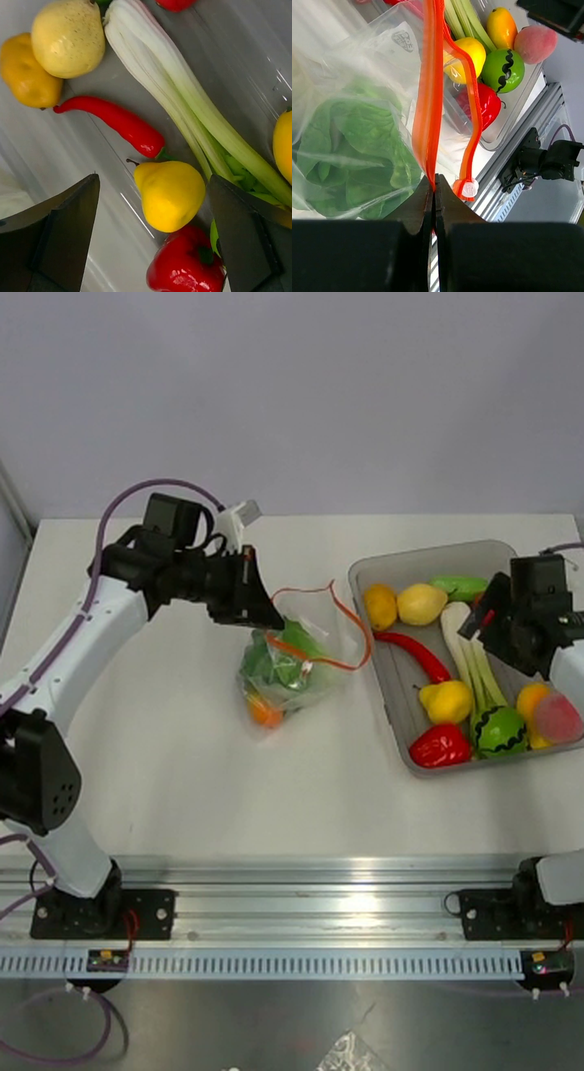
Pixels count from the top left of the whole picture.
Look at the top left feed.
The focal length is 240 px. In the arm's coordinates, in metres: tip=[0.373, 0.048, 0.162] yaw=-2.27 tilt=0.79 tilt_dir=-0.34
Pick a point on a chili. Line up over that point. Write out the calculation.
Chili: at (114, 120)
Where the gripper would land: (190, 151)
Gap right in the image: about -0.088 m
Gap up in the image: about 0.033 m
Image right, in the arm's axes = (cos(yaw), sin(yaw)) = (cos(-2.27), sin(-2.27)) = (-0.644, -0.765)
Image up, in the arm's axes = (-sin(yaw), cos(yaw)) = (0.765, -0.644)
Move = gap right * image right + gap up * image up = -0.088 * (-0.644, -0.765) + 0.033 * (0.765, -0.644) = (0.082, 0.046) m
Target = tip + move = (0.373, 0.048) + (0.082, 0.046) = (0.455, 0.094) m
Distance to move = sqrt(0.082^2 + 0.046^2) = 0.094 m
Lined up before moving (within 0.02 m)? 0.094 >= 0.02, so no
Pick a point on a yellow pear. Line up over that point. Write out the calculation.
Yellow pear: at (169, 193)
Where the gripper would land: (190, 151)
Gap right in the image: about -0.012 m
Gap up in the image: about -0.035 m
Image right, in the arm's axes = (cos(yaw), sin(yaw)) = (cos(-2.27), sin(-2.27)) = (-0.644, -0.765)
Image up, in the arm's axes = (-sin(yaw), cos(yaw)) = (0.765, -0.644)
Move = gap right * image right + gap up * image up = -0.012 * (-0.644, -0.765) + (-0.035) * (0.765, -0.644) = (-0.019, 0.032) m
Target = tip + move = (0.373, 0.048) + (-0.019, 0.032) = (0.354, 0.080) m
Distance to move = sqrt((-0.019)^2 + 0.032^2) = 0.037 m
Lined up before moving (within 0.02 m)? 0.037 >= 0.02, so no
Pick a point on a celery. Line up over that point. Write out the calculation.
Celery: at (171, 91)
Where the gripper would land: (190, 151)
Gap right in the image: about -0.018 m
Gap up in the image: about 0.062 m
Image right, in the arm's axes = (cos(yaw), sin(yaw)) = (cos(-2.27), sin(-2.27)) = (-0.644, -0.765)
Image up, in the arm's axes = (-sin(yaw), cos(yaw)) = (0.765, -0.644)
Move = gap right * image right + gap up * image up = -0.018 * (-0.644, -0.765) + 0.062 * (0.765, -0.644) = (0.059, -0.026) m
Target = tip + move = (0.373, 0.048) + (0.059, -0.026) = (0.432, 0.022) m
Distance to move = sqrt(0.059^2 + (-0.026)^2) = 0.064 m
Lined up before moving (within 0.02 m)? 0.064 >= 0.02, so no
